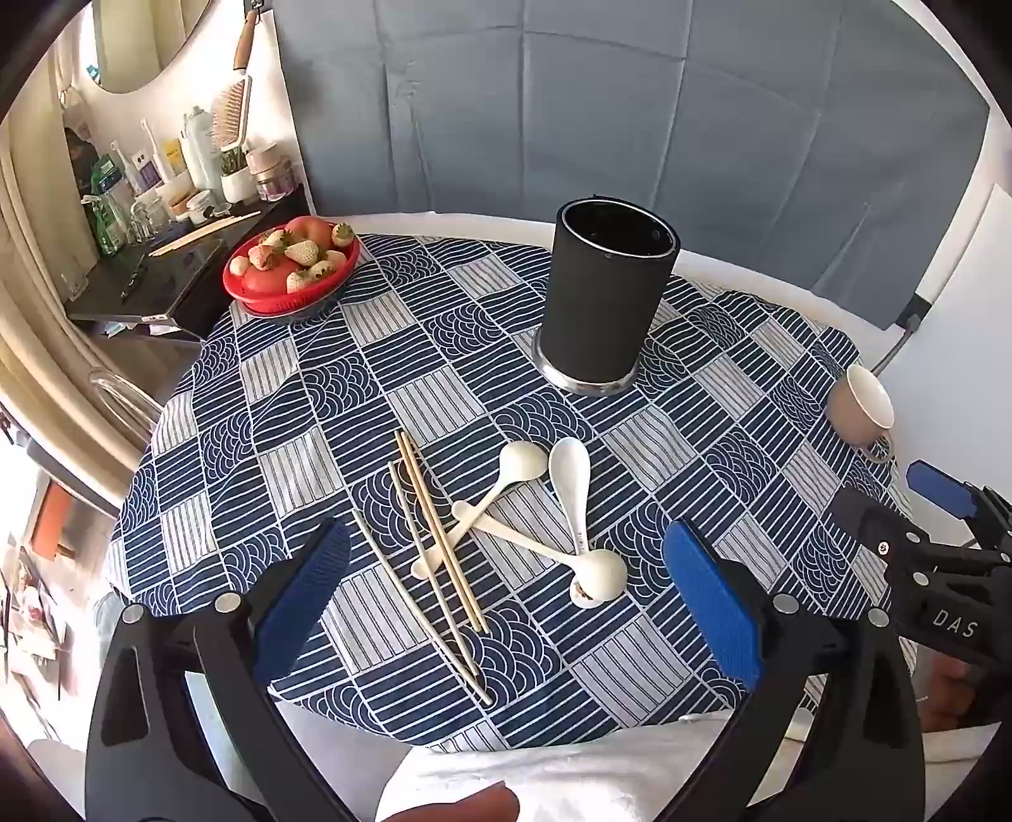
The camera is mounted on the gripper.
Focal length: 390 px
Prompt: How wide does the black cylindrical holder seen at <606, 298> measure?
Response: Roughly 9.8 centimetres.

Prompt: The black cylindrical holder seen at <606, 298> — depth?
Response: Roughly 29.3 centimetres.

